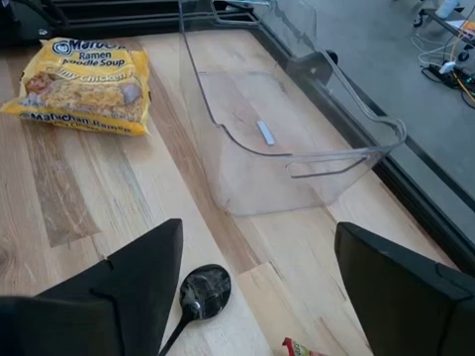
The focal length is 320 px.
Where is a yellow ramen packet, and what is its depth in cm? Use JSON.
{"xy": [84, 90], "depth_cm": 32.0}
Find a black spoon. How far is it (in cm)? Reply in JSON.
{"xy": [205, 288], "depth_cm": 26.2}
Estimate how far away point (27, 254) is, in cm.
25.9
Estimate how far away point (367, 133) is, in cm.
33.7
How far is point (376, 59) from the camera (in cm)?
254.4
